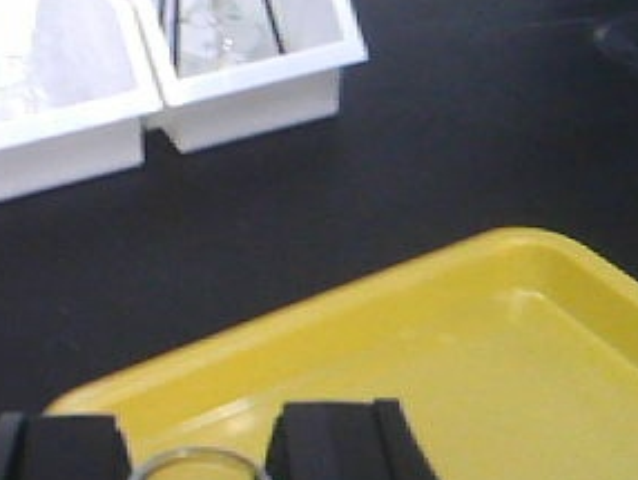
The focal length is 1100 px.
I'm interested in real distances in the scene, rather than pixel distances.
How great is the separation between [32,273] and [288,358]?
0.639 ft

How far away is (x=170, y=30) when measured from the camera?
0.810 meters

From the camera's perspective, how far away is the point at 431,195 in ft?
2.477

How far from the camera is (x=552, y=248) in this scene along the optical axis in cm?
64.9

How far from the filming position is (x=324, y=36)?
82.4 cm

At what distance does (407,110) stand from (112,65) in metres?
0.227

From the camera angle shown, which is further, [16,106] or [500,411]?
[16,106]

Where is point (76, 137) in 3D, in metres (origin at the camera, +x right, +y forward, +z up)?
(-0.167, 0.744, 0.071)

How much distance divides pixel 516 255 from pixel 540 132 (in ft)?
0.630

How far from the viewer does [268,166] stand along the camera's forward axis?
2.583 ft

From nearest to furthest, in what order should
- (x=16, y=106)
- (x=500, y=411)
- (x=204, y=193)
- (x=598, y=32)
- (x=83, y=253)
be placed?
(x=500, y=411) < (x=83, y=253) < (x=204, y=193) < (x=16, y=106) < (x=598, y=32)

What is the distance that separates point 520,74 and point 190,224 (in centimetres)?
32.1

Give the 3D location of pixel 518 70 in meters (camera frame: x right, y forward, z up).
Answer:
(0.158, 0.899, 0.136)

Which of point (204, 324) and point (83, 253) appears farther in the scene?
point (83, 253)

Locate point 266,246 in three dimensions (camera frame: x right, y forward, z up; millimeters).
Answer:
(-34, 706, -4)

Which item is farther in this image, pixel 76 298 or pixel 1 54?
pixel 1 54

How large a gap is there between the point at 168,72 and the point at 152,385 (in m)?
0.276

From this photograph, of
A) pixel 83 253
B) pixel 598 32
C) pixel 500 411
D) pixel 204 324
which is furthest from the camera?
pixel 598 32

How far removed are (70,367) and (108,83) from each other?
0.266m

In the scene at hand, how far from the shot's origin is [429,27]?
0.971m

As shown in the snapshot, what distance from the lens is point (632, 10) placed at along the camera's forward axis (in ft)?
3.232

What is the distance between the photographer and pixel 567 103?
85.2 centimetres

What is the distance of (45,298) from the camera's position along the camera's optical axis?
26.10 inches
